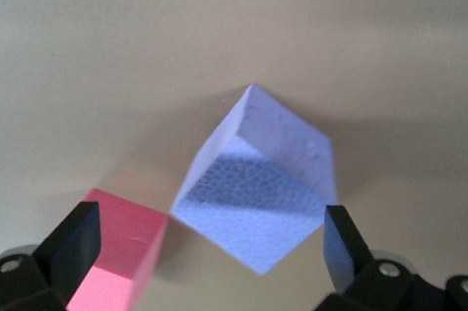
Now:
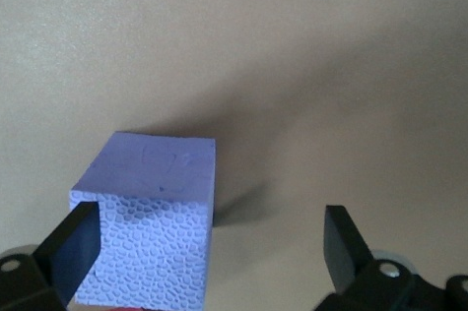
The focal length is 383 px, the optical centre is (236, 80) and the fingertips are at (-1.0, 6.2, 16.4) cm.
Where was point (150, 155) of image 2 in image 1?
[286, 128]
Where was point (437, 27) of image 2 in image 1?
out of view
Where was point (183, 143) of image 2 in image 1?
[308, 129]
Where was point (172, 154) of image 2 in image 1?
[302, 137]
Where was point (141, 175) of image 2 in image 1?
[284, 148]
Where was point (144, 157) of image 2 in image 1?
[282, 129]
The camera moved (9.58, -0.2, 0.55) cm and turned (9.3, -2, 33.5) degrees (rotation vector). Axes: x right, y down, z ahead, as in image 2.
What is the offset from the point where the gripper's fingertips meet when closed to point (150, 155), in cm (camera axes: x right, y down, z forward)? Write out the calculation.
Match in image 1: (286, 128)
Lens distortion: small
With the camera's turn undone = (286, 128) rotated by (-9.3, 2, -33.5) degrees = (337, 149)
Shift in x = 337 − 150 = 187 px
Pixels from centre = 337 − 236 = 101 px
Depth = (focal length × move right − pixels from centre × move ahead) / shift = (383 × 9.58 − 101 × 0.55) / 187 = (3669.14 − 55.55) / 187 = 3613.59 / 187 = 19.3 cm
Right of the camera = (x − centre x) × depth / focal length = (150 − 236) × 19.3 / 383 = -4.3 cm
Down from the camera = (y − centre y) × depth / focal length = (155 − 80) × 19.3 / 383 = 3.8 cm
From the fingertips = (right, down, depth) − fingertips = (-4.3, 3.8, 19.3) − (-1.0, 6.2, 16.4) = (-3.3, -2.4, 2.9) cm
Between the fingers? no
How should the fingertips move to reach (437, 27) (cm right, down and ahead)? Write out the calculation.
Match in image 1: out of view, so can't triangulate
Estimated depth ≈ 19.6 cm
Right of the camera = (x − centre x) × depth / focal length = (437 − 236) × 19.6 / 383 = 10.3 cm
Down from the camera = (y − centre y) × depth / focal length = (27 − 80) × 19.6 / 383 = -2.7 cm
From the fingertips = (right, down, depth) − fingertips = (10.3, -2.7, 19.6) − (-1.0, 6.2, 16.4) = (11.3, -8.9, 3.2) cm
Between the fingers? no
